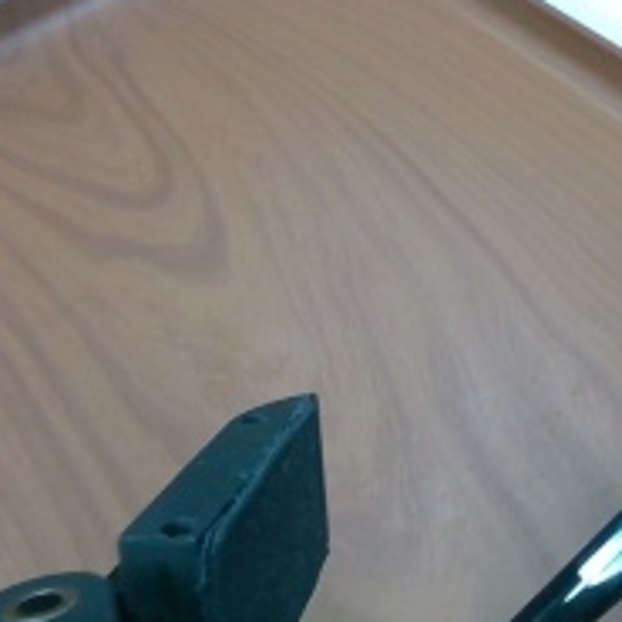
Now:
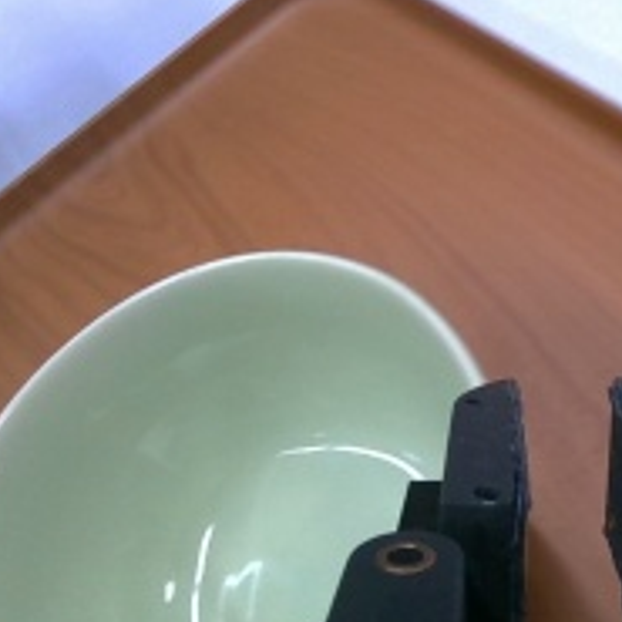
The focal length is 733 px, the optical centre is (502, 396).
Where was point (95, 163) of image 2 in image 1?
[3, 45]
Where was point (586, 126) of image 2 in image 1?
[576, 66]
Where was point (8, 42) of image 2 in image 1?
out of view
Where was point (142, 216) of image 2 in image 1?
[54, 106]
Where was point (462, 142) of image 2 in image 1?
[437, 70]
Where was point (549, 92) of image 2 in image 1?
[539, 29]
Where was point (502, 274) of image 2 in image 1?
[474, 202]
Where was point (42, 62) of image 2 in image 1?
out of view
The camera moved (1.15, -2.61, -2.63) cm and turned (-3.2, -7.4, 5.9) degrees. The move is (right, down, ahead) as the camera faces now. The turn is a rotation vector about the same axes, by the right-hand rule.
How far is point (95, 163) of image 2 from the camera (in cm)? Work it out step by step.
Match in image 1: (3, 45)
Lens distortion: small
Without the rotation = (3, 45) rotated by (3.2, 7.4, -5.9) degrees = (88, 69)
Parallax in y = 69 - 163 = -94 px
Pixels from centre = 69 - 396 = -327 px
Depth = (focal length × move down - pixels from centre × move ahead) / parallax = (733 × (-2.61) - (-327) × (-2.63)) / (-94) = (-1913.13 - 860.01) / (-94) = -2773.14 / (-94) = 29.5 cm
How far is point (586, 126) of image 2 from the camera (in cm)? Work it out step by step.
Match in image 1: (576, 66)
Lens distortion: small
Without the rotation = (576, 66) rotated by (3.2, 7.4, -5.9) degrees = (638, -3)
Parallax in y = -3 - 126 = -129 px
Pixels from centre = -3 - 396 = -399 px
Depth = (focal length × move down - pixels from centre × move ahead) / parallax = (733 × (-2.61) - (-399) × (-2.63)) / (-129) = (-1913.13 - 1049.37) / (-129) = -2962.5 / (-129) = 23.0 cm
